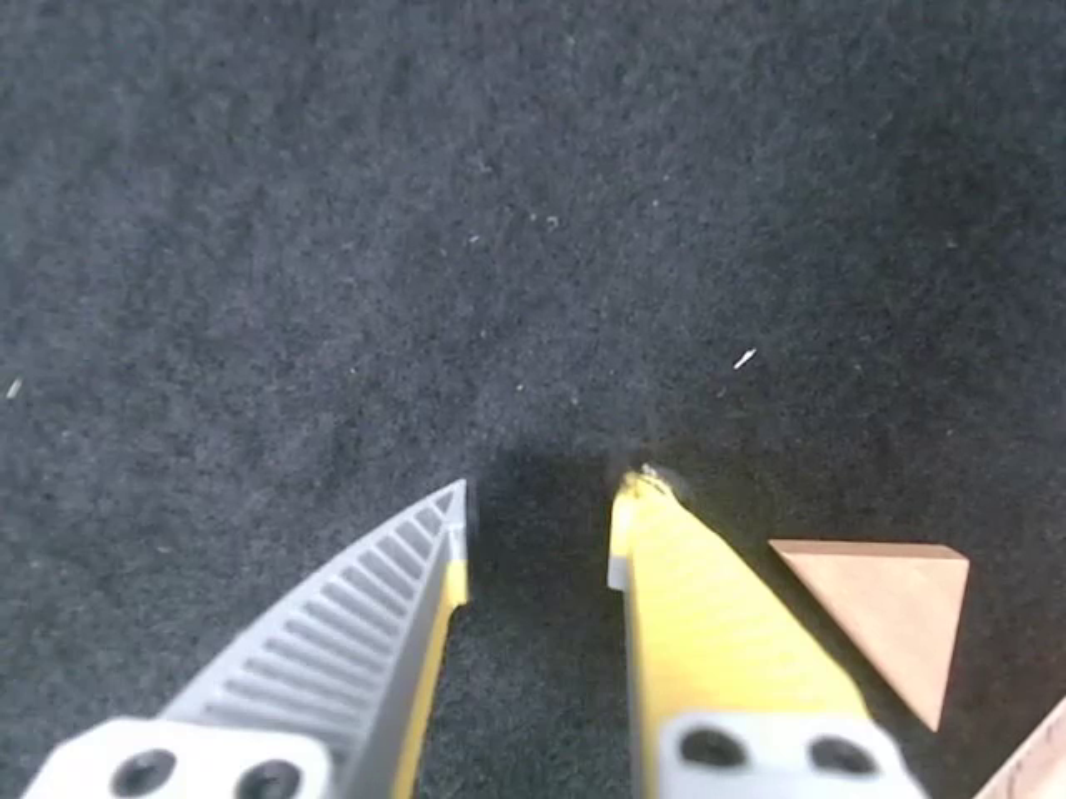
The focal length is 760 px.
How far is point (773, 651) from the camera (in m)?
0.085
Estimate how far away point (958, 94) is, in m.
0.123
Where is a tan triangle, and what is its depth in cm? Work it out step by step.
Location: (883, 608)
Endpoints: (850, 638), (953, 550)
Size in pixels = sqrt((953 - 850)^2 + (638 - 550)^2) = 135 px
Physical size ≈ 2.4 cm
Depth = focal length * physical size / size in pixels = 760 * 2.4 / 135 = 13.5 cm
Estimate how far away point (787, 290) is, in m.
0.127
